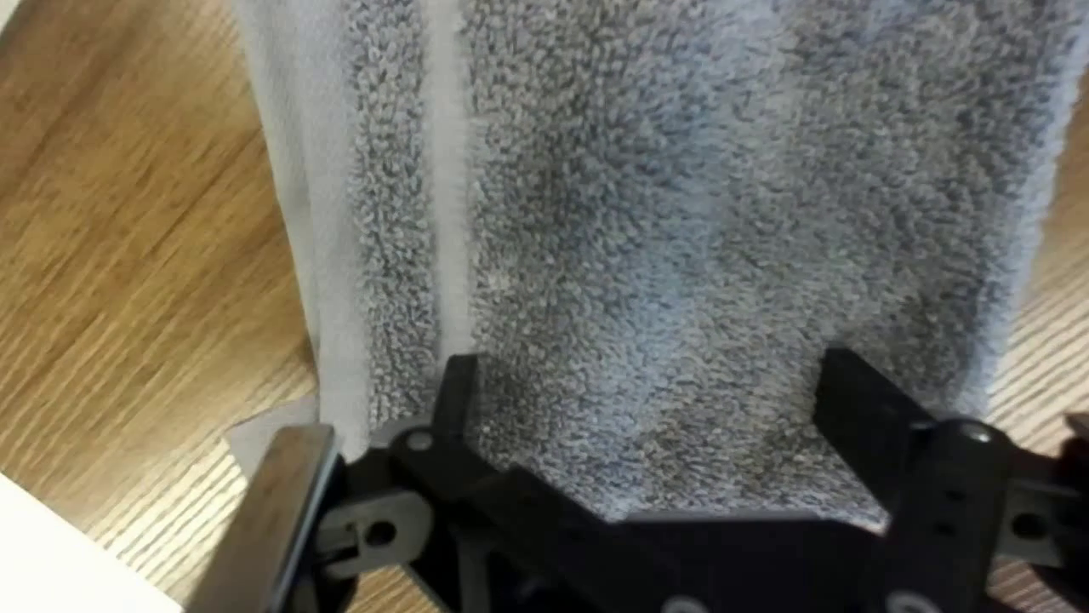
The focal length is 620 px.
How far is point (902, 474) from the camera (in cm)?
12.4
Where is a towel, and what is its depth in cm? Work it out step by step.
Location: (633, 194)
Edges: (292, 250), (1028, 262)
Apparent size = √((1028 − 292)² + (262 − 250)²) = 736 px
Real size ≈ 18.5 cm
Distance = focal length × real size / apparent size = 620 × 18.5 / 736 = 15.6 cm
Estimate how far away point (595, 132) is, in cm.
14.5
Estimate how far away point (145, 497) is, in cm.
20.4
